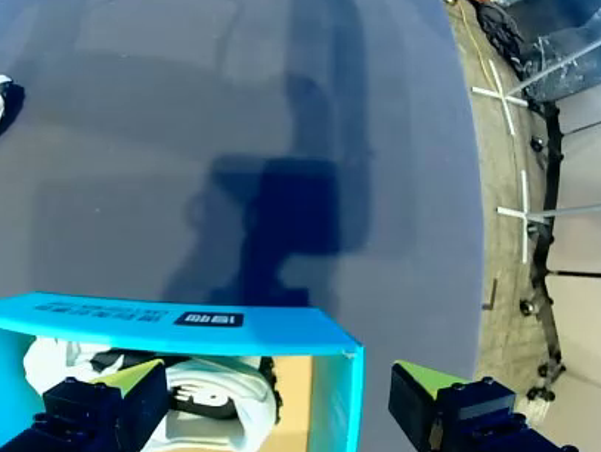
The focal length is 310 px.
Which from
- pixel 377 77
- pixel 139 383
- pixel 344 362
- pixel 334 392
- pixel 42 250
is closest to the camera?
pixel 139 383

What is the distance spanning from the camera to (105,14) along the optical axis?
1.067 feet

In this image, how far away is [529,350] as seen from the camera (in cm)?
124.4

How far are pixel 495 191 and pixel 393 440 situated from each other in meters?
1.307

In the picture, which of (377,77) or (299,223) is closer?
(299,223)

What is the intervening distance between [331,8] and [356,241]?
33.8 centimetres

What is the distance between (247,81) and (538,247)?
64.88 inches

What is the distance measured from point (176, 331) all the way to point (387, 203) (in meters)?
0.267

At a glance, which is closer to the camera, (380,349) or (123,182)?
(123,182)

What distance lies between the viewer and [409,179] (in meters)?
0.366

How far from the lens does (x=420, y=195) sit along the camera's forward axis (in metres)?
0.367

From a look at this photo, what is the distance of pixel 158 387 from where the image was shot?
8.9 centimetres

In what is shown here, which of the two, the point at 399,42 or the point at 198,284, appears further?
the point at 399,42

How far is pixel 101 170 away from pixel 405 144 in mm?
372

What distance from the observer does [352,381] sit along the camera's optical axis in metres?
0.194

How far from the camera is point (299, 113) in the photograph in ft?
1.155

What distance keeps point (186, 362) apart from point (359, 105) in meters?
0.342

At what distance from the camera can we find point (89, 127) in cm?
31.2

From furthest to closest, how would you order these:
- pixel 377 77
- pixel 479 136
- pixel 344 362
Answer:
1. pixel 479 136
2. pixel 377 77
3. pixel 344 362

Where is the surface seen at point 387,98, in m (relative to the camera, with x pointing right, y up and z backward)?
(0.114, 0.167, -0.372)

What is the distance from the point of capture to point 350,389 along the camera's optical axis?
196 mm

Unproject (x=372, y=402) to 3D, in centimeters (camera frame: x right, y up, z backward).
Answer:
(9.3, -21.6, -33.6)

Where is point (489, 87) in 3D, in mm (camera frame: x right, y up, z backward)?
(1008, 745, -1323)
